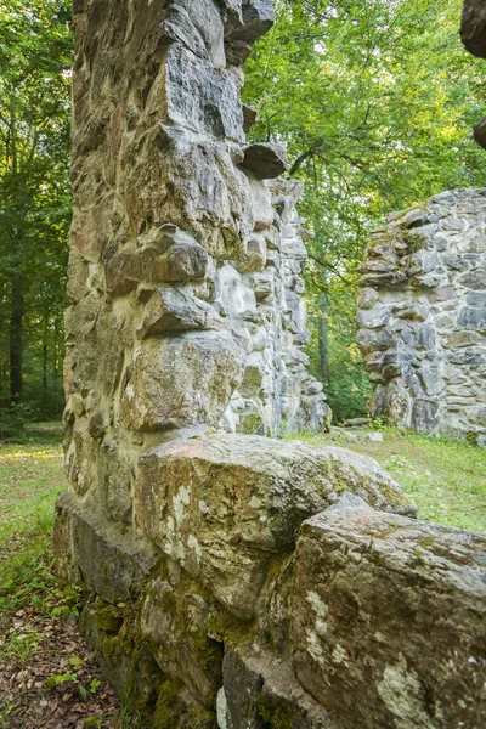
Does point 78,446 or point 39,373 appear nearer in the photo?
point 78,446

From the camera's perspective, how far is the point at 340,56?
28.7ft

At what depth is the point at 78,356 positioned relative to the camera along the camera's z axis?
9.28 ft

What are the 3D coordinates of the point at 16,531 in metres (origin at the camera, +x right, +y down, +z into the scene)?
(-1.68, 1.24, 3.73)

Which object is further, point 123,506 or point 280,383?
point 280,383

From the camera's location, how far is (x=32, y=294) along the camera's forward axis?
33.0 feet

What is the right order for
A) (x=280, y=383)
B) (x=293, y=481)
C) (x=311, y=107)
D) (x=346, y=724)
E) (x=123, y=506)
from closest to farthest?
(x=346, y=724) < (x=293, y=481) < (x=123, y=506) < (x=280, y=383) < (x=311, y=107)

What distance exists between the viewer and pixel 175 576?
5.43ft

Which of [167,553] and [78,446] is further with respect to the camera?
[78,446]

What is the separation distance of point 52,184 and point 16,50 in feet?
8.47

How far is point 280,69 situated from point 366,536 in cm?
865

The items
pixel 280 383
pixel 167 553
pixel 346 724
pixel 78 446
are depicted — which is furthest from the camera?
pixel 280 383

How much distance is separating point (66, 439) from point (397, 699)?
2.53 metres

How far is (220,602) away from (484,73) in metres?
13.5

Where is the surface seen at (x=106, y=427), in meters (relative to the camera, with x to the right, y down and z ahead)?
(-0.66, 0.30, 2.42)

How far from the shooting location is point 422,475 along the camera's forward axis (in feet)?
13.1

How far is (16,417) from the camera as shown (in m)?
10.6

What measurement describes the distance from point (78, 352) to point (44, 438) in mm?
8294

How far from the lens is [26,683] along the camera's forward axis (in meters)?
1.88

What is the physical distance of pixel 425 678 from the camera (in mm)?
825

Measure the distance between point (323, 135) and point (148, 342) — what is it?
8.75 meters

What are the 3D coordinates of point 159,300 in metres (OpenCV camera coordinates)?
(-0.32, -0.24, 1.93)

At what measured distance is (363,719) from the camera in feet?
3.02
